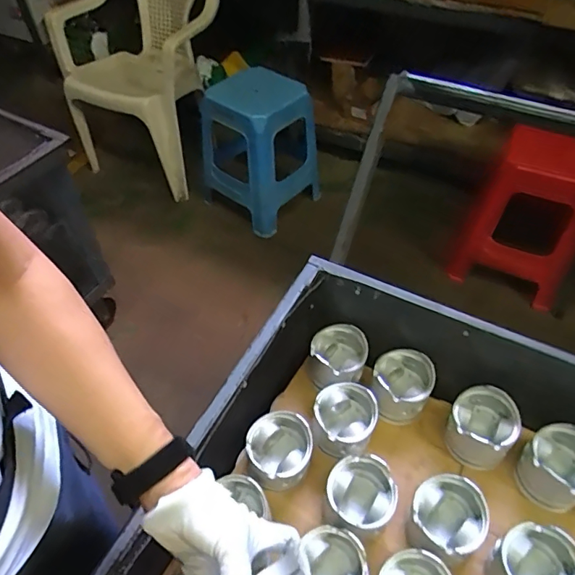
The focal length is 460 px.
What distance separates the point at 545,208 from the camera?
4.397ft

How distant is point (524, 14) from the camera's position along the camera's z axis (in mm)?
1344

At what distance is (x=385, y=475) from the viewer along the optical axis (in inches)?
24.65

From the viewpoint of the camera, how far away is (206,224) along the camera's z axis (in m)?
1.788

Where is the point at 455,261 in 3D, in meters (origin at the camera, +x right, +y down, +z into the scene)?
(0.601, -0.092, 1.644)

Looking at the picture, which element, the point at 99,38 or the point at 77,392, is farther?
the point at 99,38

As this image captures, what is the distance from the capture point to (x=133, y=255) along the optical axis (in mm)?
1673

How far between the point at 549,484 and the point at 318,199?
1.332 metres

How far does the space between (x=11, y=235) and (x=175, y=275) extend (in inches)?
52.47

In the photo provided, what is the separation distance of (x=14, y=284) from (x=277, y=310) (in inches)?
15.39

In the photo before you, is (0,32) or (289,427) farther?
(0,32)

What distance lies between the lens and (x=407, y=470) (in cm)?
70.2

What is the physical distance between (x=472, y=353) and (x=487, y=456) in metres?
0.153

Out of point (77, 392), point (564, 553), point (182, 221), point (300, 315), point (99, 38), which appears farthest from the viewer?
point (99, 38)

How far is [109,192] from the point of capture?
1.915 meters

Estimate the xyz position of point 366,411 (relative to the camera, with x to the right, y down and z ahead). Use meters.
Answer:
(0.122, 0.193, 0.715)

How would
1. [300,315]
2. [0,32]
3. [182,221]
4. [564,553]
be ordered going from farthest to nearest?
[0,32] → [182,221] → [300,315] → [564,553]

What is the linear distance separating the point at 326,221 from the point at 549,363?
123.9 centimetres

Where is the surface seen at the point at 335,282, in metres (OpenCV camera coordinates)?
(0.076, -0.009, 0.725)

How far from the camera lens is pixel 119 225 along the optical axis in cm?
171.3

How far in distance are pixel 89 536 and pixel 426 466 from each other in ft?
1.569

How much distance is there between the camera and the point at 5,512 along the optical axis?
1.116 ft

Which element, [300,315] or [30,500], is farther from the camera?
[300,315]
